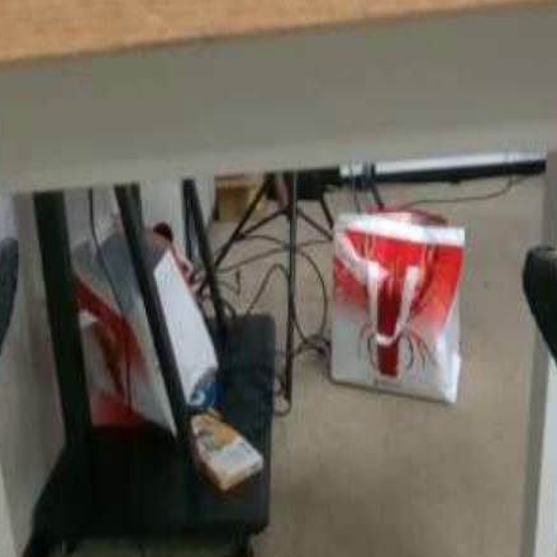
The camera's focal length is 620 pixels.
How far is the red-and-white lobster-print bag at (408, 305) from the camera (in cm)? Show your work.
Actual size ≈ 27.3 cm
Endpoints: (333, 303), (457, 307)
Apparent size = √((457 - 333)² + (307 - 303)²) = 124 px
Depth = focal length · actual size / apparent size = 620 · 27.3 / 124 = 136.5 cm
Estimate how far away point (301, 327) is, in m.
1.769
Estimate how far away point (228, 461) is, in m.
1.126
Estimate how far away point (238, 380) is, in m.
1.397
